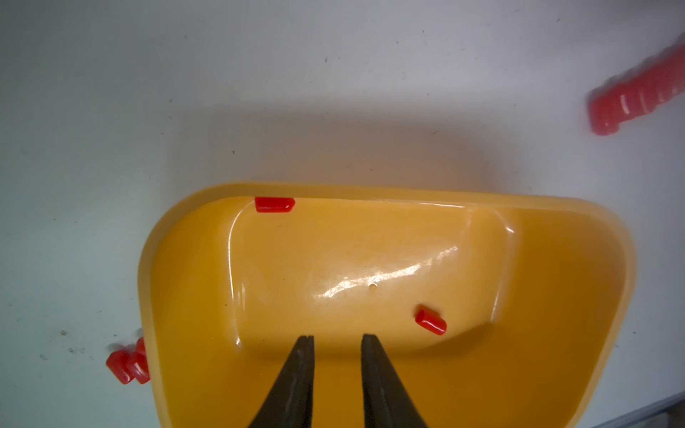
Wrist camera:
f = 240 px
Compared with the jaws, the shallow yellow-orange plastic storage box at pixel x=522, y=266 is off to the right.
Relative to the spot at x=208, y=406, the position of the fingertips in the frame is higher.
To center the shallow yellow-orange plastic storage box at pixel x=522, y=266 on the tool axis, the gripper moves 14.0cm right and 3.0cm down.
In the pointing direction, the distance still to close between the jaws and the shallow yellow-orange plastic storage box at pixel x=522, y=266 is 8.3cm.
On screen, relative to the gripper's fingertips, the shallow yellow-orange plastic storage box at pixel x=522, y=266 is higher.
